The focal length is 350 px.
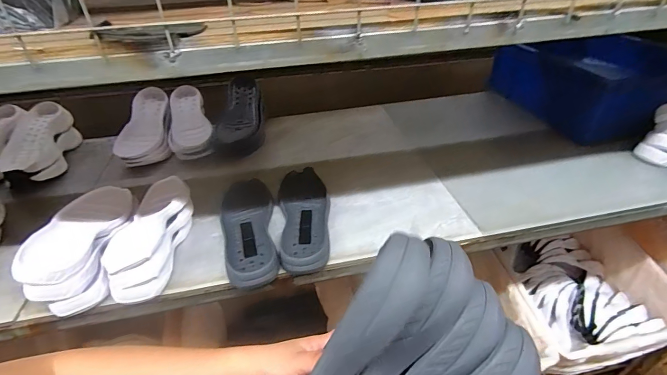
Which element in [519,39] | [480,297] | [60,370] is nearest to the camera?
[480,297]

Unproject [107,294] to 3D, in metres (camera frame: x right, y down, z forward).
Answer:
(-0.362, 0.171, 0.564)

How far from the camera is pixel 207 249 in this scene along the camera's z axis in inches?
26.15

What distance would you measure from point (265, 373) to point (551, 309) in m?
1.089

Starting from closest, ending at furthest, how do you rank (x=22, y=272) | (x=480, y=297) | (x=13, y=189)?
(x=480, y=297)
(x=22, y=272)
(x=13, y=189)

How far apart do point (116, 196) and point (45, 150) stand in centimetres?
35.5

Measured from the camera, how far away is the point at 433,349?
27.0cm

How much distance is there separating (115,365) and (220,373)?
0.100m

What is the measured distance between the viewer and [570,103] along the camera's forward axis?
36.16 inches

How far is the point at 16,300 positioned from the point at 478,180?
35.95 inches

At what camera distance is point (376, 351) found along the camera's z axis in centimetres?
25.1

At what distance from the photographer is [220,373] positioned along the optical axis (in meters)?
0.359

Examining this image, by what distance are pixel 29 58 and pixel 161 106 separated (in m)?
0.710

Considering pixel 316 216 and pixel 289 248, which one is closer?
pixel 289 248

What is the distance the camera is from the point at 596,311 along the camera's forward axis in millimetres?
1102

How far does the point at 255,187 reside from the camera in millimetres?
761

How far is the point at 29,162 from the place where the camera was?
2.694 ft

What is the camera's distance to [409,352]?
0.274 metres

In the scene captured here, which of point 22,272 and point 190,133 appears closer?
point 22,272

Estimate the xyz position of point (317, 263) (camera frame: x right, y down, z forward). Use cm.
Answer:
(-2.7, 12.6, 58.4)

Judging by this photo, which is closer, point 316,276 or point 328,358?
point 328,358

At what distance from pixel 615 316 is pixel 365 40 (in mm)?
1207

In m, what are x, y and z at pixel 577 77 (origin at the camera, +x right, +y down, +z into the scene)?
(0.623, -0.282, 0.900)
